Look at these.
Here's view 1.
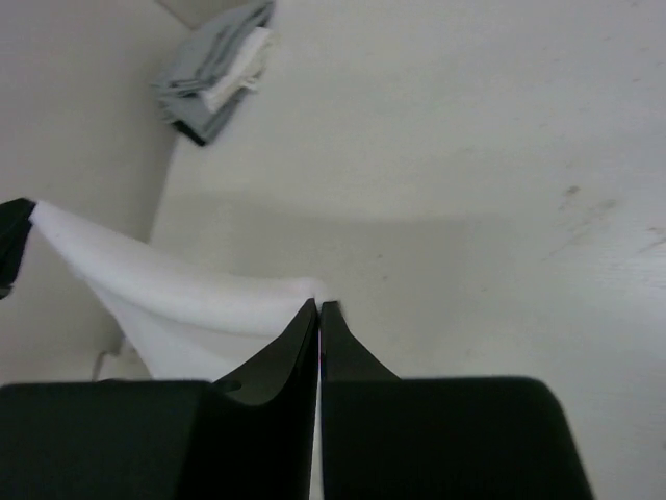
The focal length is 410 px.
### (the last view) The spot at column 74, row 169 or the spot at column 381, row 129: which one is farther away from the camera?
the spot at column 74, row 169

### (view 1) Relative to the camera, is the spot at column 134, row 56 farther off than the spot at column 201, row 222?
yes

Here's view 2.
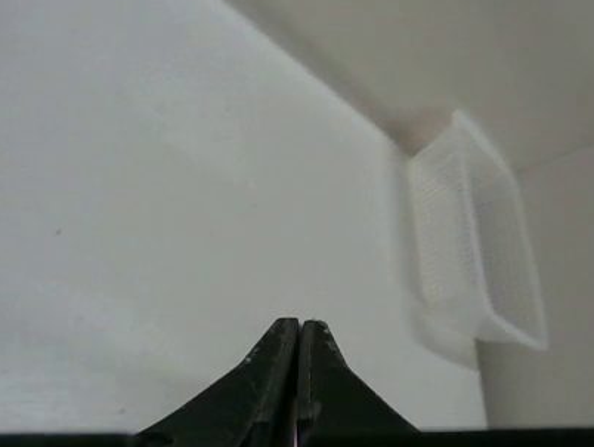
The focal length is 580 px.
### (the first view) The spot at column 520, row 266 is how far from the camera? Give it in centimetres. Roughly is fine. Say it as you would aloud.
thirty-seven centimetres

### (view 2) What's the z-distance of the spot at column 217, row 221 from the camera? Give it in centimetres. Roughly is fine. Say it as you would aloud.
fifty-six centimetres

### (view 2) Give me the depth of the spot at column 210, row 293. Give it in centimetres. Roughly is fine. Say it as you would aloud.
fifty-two centimetres

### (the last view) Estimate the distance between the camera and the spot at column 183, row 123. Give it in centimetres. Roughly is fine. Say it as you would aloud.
fifty-seven centimetres

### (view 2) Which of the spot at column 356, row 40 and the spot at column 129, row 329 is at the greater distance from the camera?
the spot at column 356, row 40

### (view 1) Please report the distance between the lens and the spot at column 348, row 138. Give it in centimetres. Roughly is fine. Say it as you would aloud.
fifty-four centimetres

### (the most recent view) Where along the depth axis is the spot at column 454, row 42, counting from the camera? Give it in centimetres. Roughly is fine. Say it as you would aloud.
seventy-eight centimetres

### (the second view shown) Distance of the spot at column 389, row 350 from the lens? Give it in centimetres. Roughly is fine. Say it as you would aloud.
seventy-one centimetres

